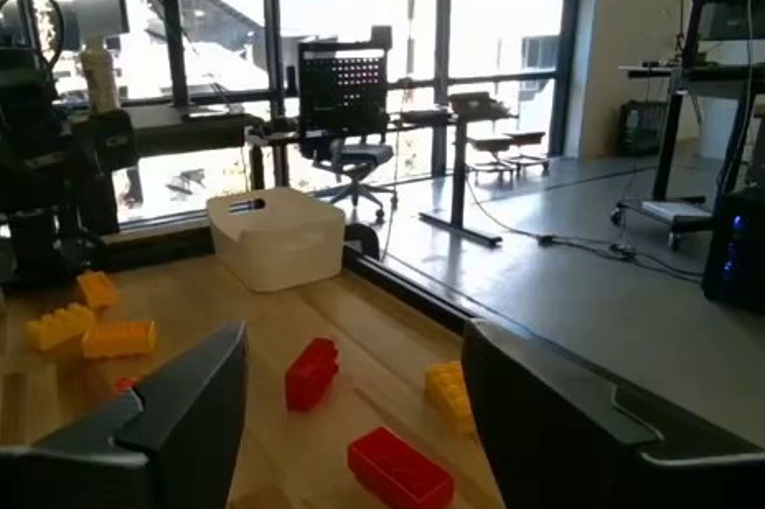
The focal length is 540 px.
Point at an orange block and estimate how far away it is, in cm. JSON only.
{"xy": [112, 340], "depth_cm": 51.2}
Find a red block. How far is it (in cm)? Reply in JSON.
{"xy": [391, 468], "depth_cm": 33.5}
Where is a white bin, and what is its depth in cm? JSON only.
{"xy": [277, 241], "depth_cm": 63.2}
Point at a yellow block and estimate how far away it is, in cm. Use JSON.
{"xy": [445, 387], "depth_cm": 41.7}
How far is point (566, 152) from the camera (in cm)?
482.9
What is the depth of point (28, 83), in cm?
52.7
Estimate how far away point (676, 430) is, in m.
0.063
